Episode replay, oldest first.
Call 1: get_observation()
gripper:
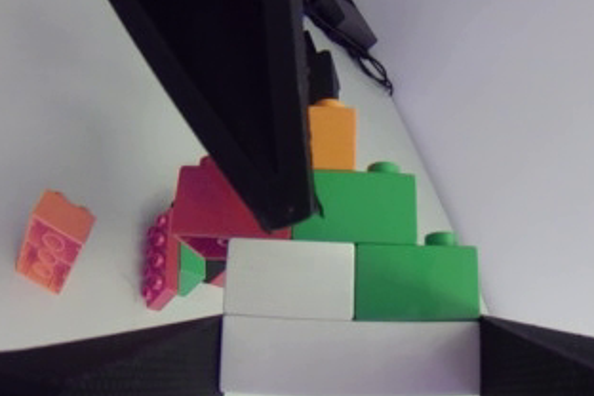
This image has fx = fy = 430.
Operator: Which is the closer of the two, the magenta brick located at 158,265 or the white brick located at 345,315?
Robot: Weighing the magenta brick located at 158,265 against the white brick located at 345,315 for camera distance, the nearer is the white brick.
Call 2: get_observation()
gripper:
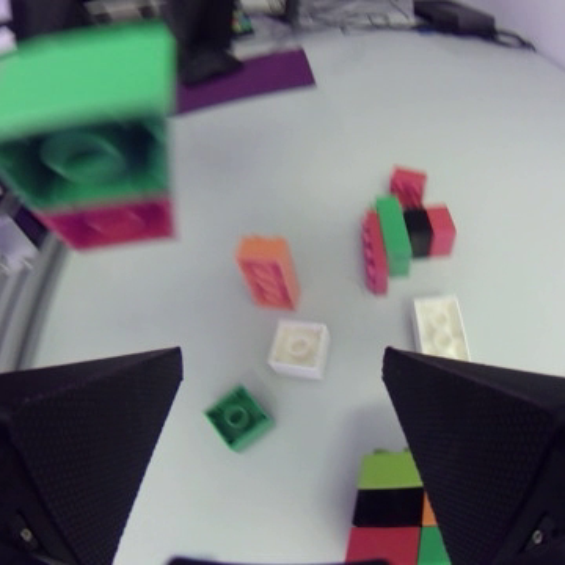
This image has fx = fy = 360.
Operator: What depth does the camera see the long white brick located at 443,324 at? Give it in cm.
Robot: The distance between the camera and the long white brick located at 443,324 comes out to 21.9 cm.
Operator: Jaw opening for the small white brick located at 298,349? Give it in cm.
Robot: Side to side, the width of the small white brick located at 298,349 is about 3.7 cm.
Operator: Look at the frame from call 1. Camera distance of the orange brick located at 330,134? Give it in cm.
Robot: The range from the camera to the orange brick located at 330,134 is 12.2 cm.
